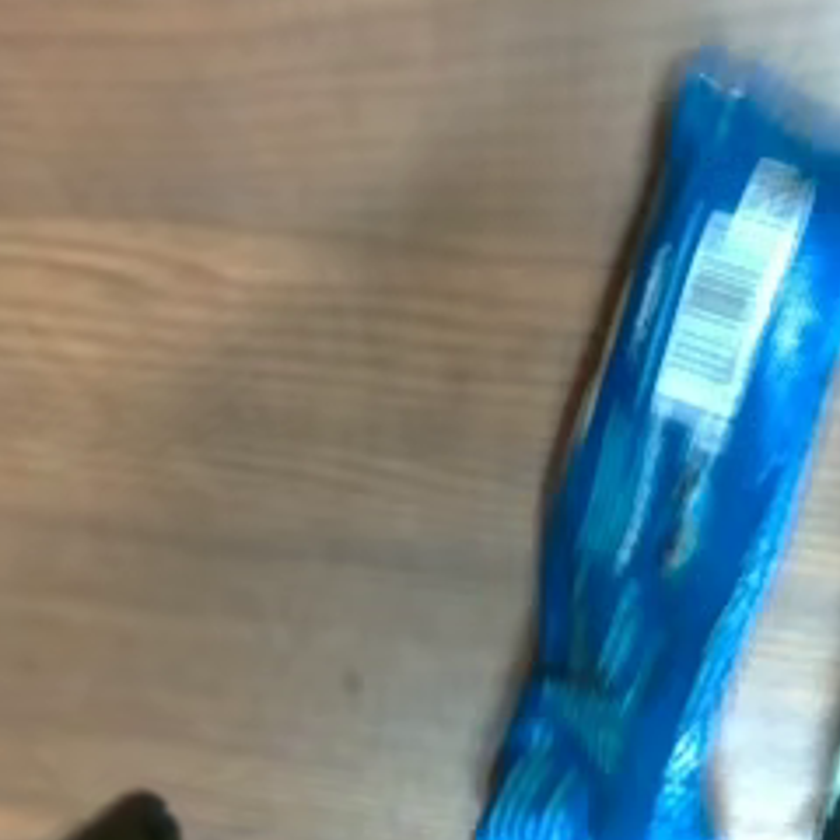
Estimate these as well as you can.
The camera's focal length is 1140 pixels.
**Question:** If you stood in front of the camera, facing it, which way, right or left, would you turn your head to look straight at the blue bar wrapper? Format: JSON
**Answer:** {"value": "left"}

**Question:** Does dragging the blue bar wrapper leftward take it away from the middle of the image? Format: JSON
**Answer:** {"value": "no"}

